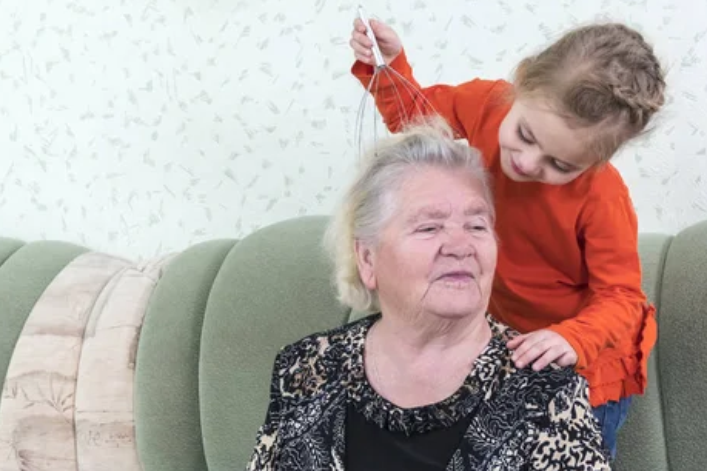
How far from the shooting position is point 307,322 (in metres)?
2.03

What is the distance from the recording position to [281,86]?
2418 mm

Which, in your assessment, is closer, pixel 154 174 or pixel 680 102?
pixel 680 102

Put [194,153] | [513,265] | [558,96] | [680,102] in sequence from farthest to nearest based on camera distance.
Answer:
[194,153]
[680,102]
[513,265]
[558,96]

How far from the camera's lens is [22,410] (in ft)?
7.16

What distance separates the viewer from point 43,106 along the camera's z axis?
8.61 feet

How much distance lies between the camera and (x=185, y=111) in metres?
2.51

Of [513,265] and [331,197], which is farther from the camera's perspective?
[331,197]

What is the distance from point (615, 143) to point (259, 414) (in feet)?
2.78

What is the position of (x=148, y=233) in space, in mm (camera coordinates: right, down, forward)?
(-473, -5, 2583)

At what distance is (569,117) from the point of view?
1514 mm

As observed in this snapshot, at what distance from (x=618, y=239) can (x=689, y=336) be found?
0.84ft

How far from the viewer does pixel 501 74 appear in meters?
2.24

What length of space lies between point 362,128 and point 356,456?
943 millimetres

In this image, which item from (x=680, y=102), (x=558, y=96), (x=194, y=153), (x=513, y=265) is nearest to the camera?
(x=558, y=96)

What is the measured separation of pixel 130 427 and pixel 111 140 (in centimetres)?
74

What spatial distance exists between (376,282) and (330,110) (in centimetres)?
78

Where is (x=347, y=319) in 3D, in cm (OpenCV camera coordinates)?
(-1, 15, 202)

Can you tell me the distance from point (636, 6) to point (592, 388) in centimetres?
83

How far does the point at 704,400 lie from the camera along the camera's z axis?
5.88ft

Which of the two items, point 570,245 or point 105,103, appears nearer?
point 570,245

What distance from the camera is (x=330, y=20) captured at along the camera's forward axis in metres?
2.38

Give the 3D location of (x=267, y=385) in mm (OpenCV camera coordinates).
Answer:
(-156, 272, 2035)
